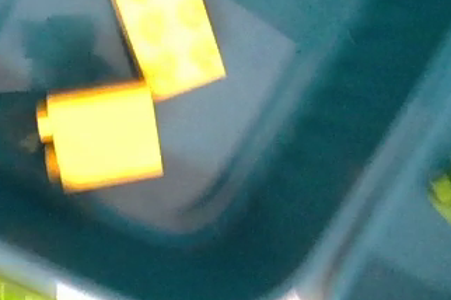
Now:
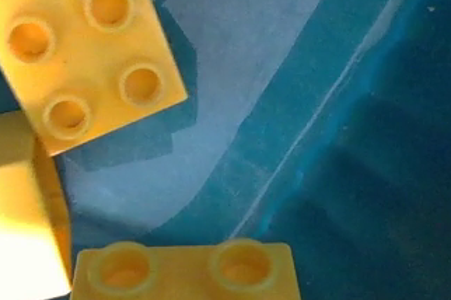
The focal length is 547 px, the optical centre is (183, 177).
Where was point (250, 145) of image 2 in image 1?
[257, 113]
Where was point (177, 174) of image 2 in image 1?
[214, 129]
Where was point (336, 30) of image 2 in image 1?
[304, 46]
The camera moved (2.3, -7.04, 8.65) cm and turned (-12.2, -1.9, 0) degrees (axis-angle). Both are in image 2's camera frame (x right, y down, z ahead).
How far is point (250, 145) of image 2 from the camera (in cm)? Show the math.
Same point in image 1: (257, 113)
Lens distortion: small
Corrected for the turn = (257, 113) rotated by (12.2, 1.9, 0) degrees = (280, -11)
Shift in y = -11 - 145 = -156 px
Pixels from centre = -11 - 177 = -188 px
Depth = (focal length × move down - pixels from centre × move ahead) / shift = (547 × (-7.04) - (-188) × 8.65) / (-156) = (-3850.88 - (-1626.2)) / (-156) = -2224.68 / (-156) = 14.3 cm
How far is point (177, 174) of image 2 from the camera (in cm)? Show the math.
Same point in image 1: (214, 129)
Lens distortion: small
Corrected for the turn = (214, 129) rotated by (12.2, 1.9, 0) degrees = (234, 7)
Shift in y = 7 - 174 = -167 px
Pixels from centre = 7 - 177 = -170 px
Depth = (focal length × move down - pixels from centre × move ahead) / shift = (547 × (-7.04) - (-170) × 8.65) / (-167) = (-3850.88 - (-1470.5)) / (-167) = -2380.38 / (-167) = 14.3 cm
